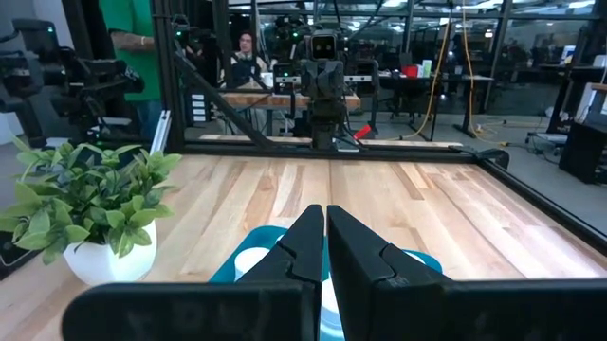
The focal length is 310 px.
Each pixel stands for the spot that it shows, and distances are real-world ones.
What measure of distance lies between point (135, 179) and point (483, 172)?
26.46 inches

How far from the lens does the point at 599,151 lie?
2682 mm

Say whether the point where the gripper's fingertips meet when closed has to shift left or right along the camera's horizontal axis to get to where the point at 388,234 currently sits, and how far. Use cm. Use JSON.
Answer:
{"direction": "right", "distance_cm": 11.3}

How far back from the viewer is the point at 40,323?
0.284 m

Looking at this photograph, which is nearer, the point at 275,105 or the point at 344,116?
the point at 344,116

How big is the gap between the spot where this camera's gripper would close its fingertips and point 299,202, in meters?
0.421

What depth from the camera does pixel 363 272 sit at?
0.066m

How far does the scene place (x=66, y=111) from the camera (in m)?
0.723

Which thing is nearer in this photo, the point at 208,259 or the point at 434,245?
the point at 208,259

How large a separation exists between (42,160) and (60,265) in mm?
167

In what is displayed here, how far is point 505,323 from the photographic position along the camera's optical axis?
0.035 m

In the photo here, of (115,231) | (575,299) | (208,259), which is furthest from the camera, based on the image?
(208,259)

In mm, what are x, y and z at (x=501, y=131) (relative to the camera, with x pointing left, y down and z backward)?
(-2796, -517, -4292)

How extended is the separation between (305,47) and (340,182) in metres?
0.261

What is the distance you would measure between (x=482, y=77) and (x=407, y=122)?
114.9 cm

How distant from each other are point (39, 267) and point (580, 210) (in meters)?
3.087

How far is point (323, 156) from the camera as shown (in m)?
0.740

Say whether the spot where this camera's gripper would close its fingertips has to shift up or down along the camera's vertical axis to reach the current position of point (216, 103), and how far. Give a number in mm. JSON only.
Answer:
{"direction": "up", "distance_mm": 167}

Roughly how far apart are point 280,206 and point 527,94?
18.282 ft

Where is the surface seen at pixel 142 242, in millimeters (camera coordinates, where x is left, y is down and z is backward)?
(142, 67, -273)

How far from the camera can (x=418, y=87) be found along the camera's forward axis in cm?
412.1

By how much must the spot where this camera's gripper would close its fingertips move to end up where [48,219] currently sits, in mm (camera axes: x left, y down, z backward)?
(218, 24, -141)

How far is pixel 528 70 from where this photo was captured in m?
4.410

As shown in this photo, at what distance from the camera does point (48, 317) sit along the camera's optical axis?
0.950 ft

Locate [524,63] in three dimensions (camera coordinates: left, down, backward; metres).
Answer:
(-3.208, -1.497, -4.388)

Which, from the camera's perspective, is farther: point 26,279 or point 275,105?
point 275,105

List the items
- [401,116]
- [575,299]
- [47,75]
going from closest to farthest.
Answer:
[575,299] < [47,75] < [401,116]
